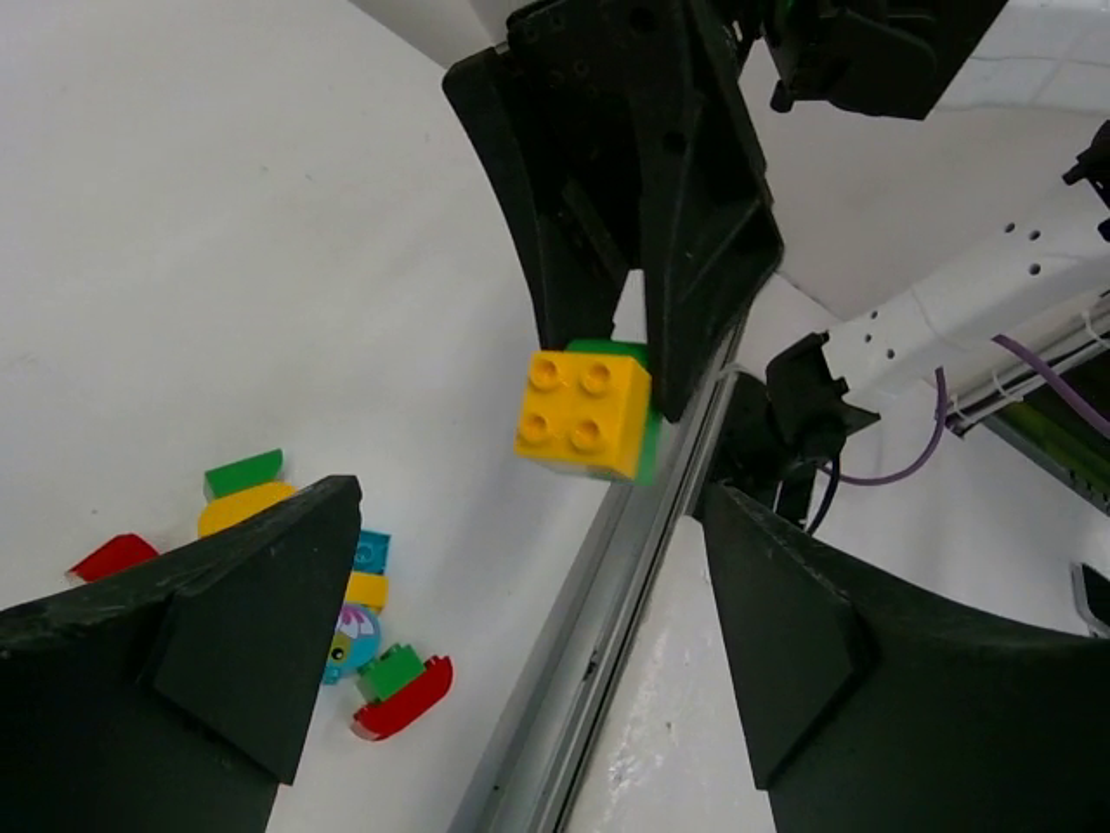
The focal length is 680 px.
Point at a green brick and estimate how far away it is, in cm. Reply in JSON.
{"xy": [248, 472], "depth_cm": 42.1}
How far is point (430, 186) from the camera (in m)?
0.67
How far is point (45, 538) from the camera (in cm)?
38.4
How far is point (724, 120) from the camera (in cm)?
20.5
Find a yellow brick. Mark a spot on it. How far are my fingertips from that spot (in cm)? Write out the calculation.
Where the fingertips would meet: at (527, 499), depth: about 14.9 cm
Yellow brick: at (583, 408), depth: about 19.1 cm
Forward = object depth - fingertip depth = 19.1 - 14.9 = 4.2 cm
Right of the fingertips: about 1.4 cm
Down from the fingertips: about -2.1 cm
Distance = sqrt(forward^2 + right^2 + down^2) = sqrt(4.2^2 + 1.4^2 + (-2.1)^2) = 4.9 cm
